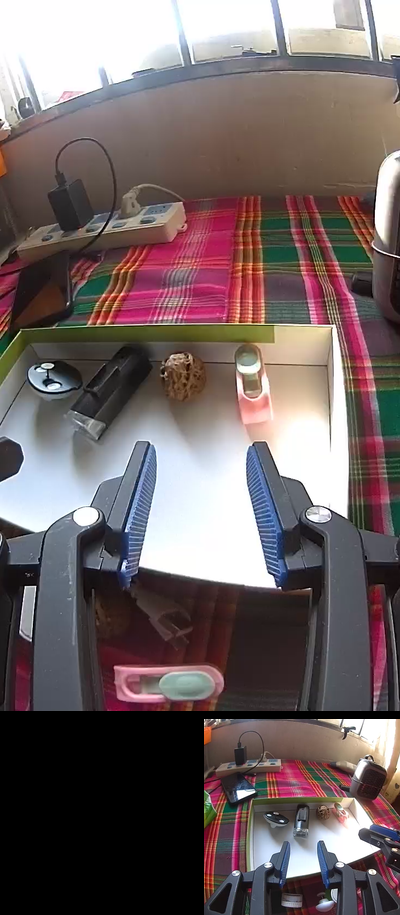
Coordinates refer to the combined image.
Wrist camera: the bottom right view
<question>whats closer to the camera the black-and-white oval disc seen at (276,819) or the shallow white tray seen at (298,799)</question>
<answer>The black-and-white oval disc</answer>
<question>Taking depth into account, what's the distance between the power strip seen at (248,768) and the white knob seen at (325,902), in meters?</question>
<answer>Roughly 0.405 meters</answer>
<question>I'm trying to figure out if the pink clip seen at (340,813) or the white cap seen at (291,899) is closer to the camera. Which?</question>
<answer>The white cap</answer>
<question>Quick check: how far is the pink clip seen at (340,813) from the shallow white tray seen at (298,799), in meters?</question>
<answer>Roughly 0.096 meters</answer>
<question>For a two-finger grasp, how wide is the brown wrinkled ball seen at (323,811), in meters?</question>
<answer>Roughly 0.028 meters</answer>
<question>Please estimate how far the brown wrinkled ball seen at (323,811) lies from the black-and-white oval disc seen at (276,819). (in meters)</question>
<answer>Roughly 0.093 meters</answer>
